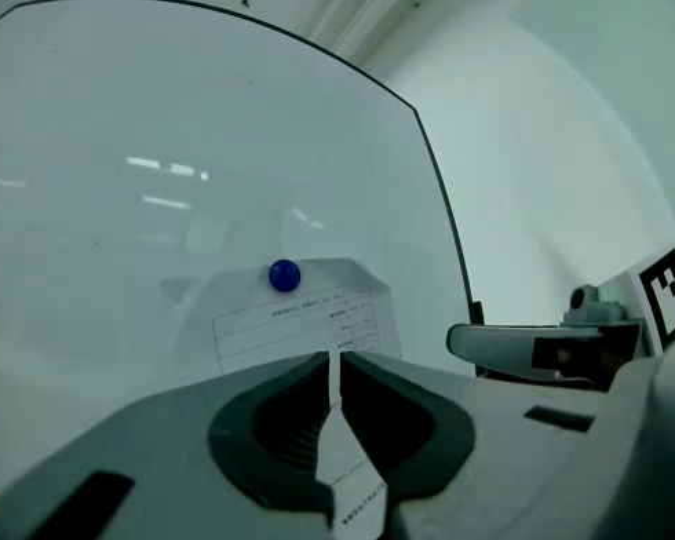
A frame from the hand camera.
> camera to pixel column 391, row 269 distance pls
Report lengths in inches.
10.8 inches
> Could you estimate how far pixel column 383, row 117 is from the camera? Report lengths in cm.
37.7 centimetres
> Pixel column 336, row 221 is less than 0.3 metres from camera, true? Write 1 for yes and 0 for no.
1
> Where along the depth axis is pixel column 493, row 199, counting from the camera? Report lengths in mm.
707 millimetres
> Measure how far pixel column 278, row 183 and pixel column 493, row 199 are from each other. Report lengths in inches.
34.8 inches
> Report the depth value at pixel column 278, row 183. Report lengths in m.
0.209 metres
